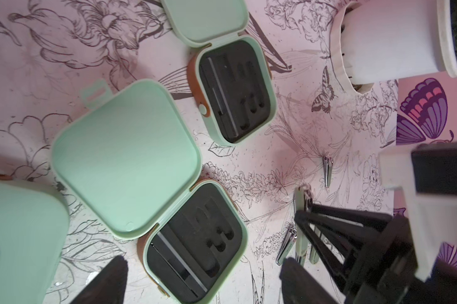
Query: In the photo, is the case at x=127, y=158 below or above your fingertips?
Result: above
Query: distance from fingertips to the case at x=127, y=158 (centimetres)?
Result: 11 cm
